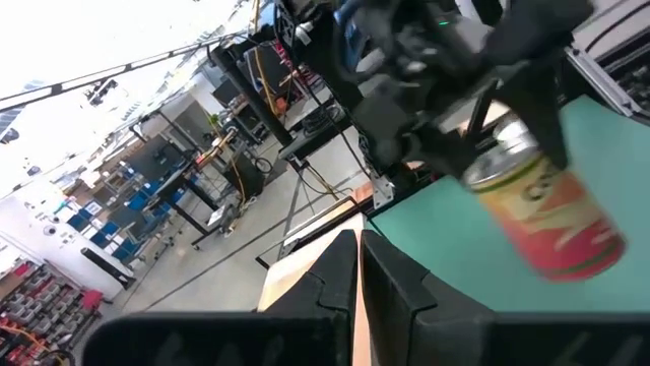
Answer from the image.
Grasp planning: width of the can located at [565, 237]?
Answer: 63 millimetres wide.
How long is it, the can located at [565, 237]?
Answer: I make the can located at [565, 237] about 116 millimetres.
